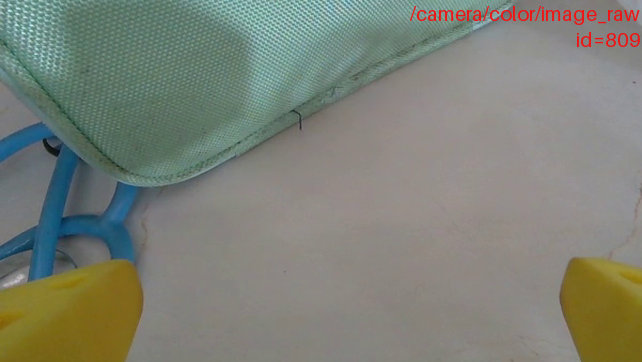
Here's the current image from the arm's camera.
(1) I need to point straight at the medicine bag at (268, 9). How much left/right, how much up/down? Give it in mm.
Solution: 30 millimeters left and 43 millimeters up
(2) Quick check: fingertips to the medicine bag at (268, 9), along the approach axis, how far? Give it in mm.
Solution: 89 millimeters
